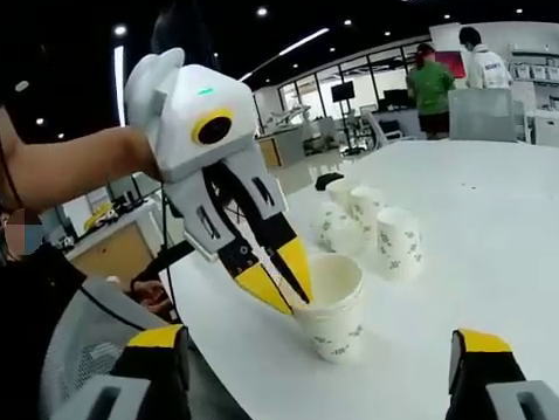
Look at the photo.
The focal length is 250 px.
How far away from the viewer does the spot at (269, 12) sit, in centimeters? 281.1 centimeters.
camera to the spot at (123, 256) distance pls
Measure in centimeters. 161.0 centimeters.
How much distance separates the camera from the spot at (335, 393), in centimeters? 17.8 centimeters.
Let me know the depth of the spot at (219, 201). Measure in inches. 7.6 inches.
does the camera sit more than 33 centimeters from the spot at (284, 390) No.
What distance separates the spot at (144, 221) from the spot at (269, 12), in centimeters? 330.4 centimeters.
